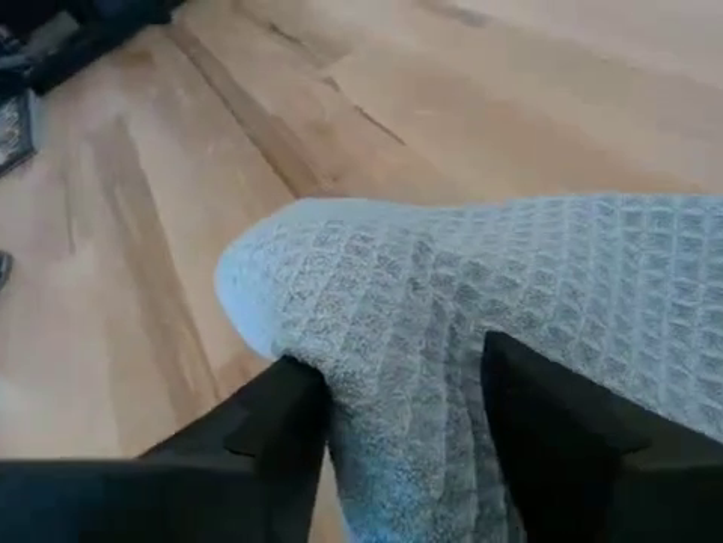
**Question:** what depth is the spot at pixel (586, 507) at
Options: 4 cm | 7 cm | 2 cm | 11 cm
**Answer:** 7 cm

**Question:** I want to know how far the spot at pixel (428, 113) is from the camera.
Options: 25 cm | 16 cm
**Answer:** 25 cm

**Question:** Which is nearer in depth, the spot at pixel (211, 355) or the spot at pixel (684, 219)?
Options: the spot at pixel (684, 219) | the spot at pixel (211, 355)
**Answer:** the spot at pixel (684, 219)

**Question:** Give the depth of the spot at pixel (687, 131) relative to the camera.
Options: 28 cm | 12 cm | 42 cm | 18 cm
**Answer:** 18 cm

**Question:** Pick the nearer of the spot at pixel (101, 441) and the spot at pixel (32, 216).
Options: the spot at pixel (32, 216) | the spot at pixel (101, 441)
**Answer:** the spot at pixel (101, 441)

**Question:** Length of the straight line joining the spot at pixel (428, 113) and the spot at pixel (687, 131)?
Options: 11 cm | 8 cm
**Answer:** 11 cm

